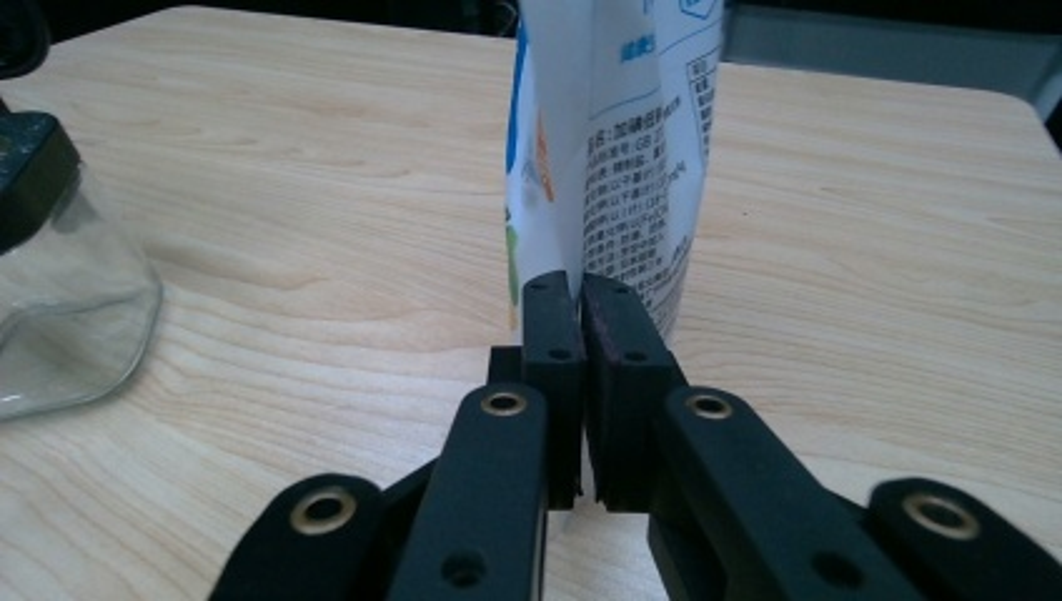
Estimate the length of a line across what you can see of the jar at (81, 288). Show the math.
Physical size ≈ 8.8 cm
Endpoints: (81, 161), (81, 401)
Size in pixels = 401 - 161 = 240 px
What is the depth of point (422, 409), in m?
0.192
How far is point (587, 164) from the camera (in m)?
0.094
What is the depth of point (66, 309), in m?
0.228
